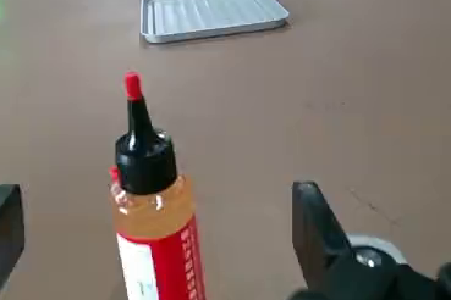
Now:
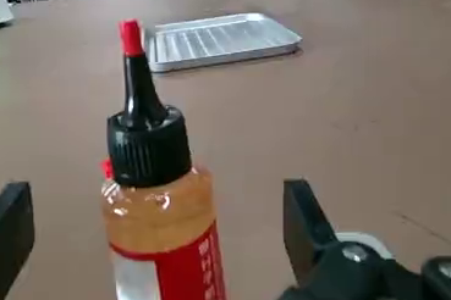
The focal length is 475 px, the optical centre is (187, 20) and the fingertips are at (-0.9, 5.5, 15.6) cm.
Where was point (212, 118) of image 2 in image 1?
[201, 93]
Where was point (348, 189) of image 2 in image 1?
[315, 168]
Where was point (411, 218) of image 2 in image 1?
[360, 195]
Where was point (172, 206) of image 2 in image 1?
[163, 207]
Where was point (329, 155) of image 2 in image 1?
[302, 135]
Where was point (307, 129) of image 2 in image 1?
[286, 109]
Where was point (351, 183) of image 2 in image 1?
[318, 163]
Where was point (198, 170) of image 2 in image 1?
[183, 176]
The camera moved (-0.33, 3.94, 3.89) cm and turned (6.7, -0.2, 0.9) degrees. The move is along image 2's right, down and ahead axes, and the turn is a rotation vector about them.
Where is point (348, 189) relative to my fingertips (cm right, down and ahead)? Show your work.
Same point in image 1: (315, 168)
Lens distortion: small
With the camera's turn undone = (315, 168) rotated by (-6.7, 0.2, -0.9) degrees = (325, 230)
Shift in y = 230 - 189 = 41 px
Pixels from centre = 230 - 20 = 210 px
Depth = (focal length * move down - pixels from centre * move ahead) / shift = (475 * 3.94 - 210 * 3.89) / 41 = (1871.5 - 816.9) / 41 = 1054.6 / 41 = 25.7 cm
Right of the camera: about 8.8 cm
Down from the camera: about 9.2 cm
Offset = (right, down, depth) - fingertips = (8.8, 9.2, 25.7) - (-0.9, 5.5, 15.6) = (9.7, 3.7, 10.1) cm
Between the fingers? no
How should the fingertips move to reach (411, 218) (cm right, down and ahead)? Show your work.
Same point in image 1: (360, 195)
Lens distortion: small
With the camera's turn undone = (360, 195) rotated by (-6.7, 0.2, -0.9) degrees = (374, 259)
Shift in y = 259 - 218 = 41 px
Pixels from centre = 259 - 20 = 239 px
Depth = (focal length * move down - pixels from centre * move ahead) / shift = (475 * 3.94 - 239 * 3.89) / 41 = (1871.5 - 929.71) / 41 = 941.79 / 41 = 23.0 cm
Right of the camera: about 10.9 cm
Down from the camera: about 9.7 cm
Offset = (right, down, depth) - fingertips = (10.9, 9.7, 23.0) - (-0.9, 5.5, 15.6) = (11.8, 4.2, 7.4) cm
Between the fingers? no
